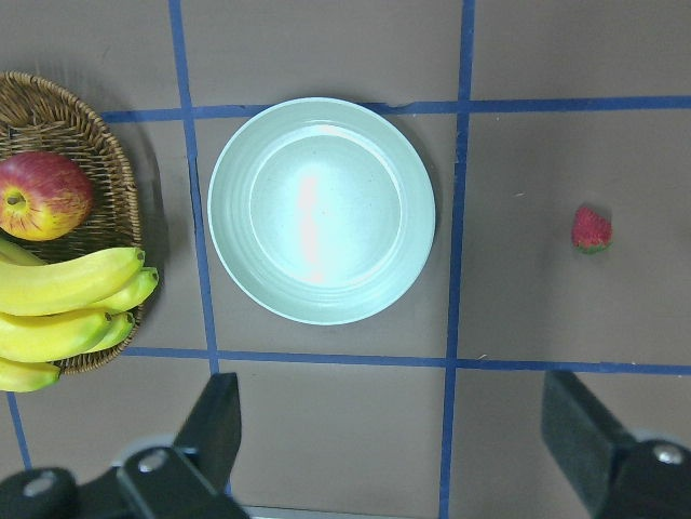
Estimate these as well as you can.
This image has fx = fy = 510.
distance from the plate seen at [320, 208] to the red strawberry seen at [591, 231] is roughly 22.8 cm
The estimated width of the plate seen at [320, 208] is 19.8 cm.
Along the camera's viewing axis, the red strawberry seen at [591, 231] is 41.0 cm out.
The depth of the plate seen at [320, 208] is 45.0 cm.
